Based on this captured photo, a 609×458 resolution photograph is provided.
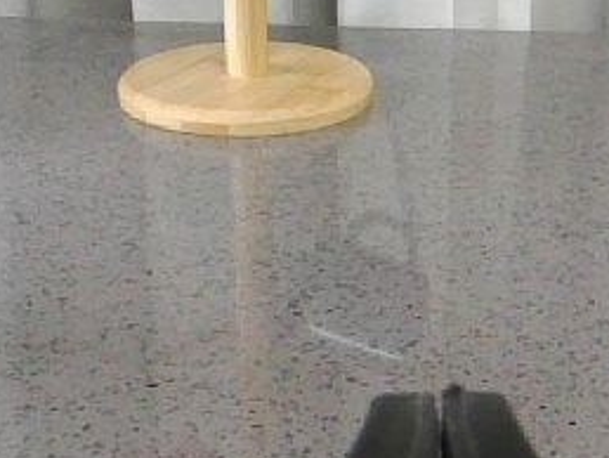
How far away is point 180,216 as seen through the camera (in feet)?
1.566

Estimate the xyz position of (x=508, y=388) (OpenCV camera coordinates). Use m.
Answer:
(0.063, 0.049, 0.354)

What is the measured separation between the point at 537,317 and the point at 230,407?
0.115 metres

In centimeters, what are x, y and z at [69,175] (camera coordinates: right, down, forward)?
(-10.1, -2.3, 51.8)

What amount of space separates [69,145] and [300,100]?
0.113 meters

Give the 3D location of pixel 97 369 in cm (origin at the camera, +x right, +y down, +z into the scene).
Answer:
(-6.3, 4.3, 37.0)

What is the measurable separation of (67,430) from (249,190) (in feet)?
0.606

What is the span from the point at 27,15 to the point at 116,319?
1.483ft

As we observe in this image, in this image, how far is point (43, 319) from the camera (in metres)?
0.399

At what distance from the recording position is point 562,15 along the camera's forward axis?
757 millimetres

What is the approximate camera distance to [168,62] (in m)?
0.636

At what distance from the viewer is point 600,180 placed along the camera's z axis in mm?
511

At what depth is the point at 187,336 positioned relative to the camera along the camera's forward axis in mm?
388

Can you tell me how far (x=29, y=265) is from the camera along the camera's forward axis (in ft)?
1.435

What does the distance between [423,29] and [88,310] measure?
1.353 feet

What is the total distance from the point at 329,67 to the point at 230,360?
29.5cm

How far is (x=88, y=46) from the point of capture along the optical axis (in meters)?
0.703

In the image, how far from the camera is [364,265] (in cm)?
43.5
